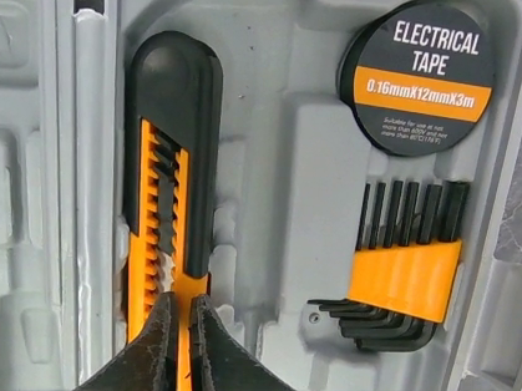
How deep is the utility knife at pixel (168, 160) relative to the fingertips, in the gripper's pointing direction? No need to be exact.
Approximately 1 in.
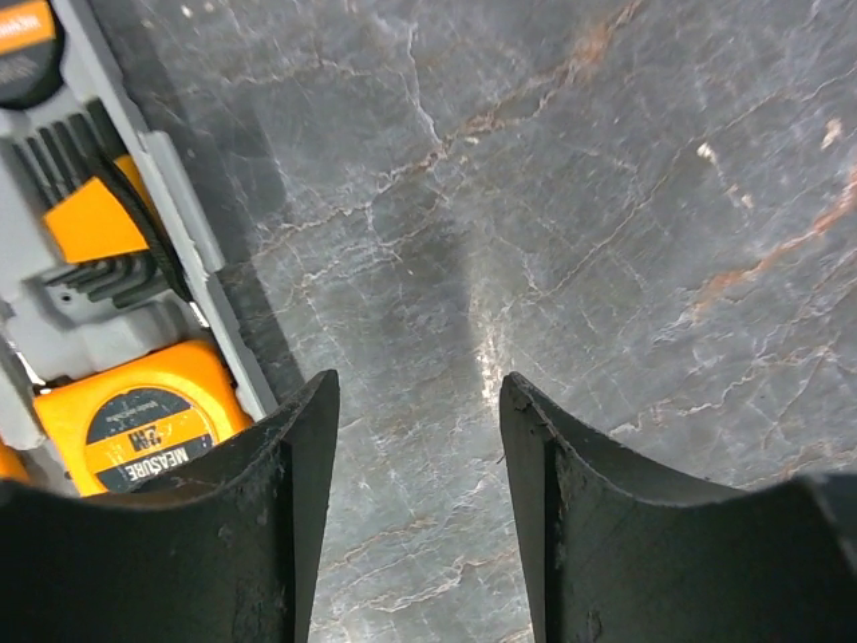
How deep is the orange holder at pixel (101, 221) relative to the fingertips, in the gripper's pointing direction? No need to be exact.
Approximately 2 in.
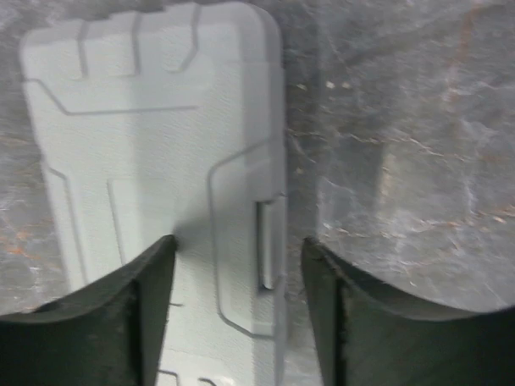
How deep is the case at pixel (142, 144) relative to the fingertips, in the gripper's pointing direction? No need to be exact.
Approximately 1 in.
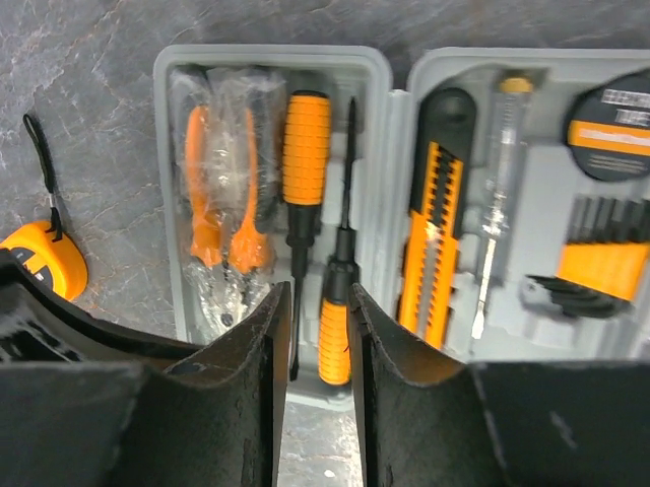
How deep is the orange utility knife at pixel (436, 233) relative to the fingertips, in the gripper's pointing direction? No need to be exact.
Approximately 2 in.
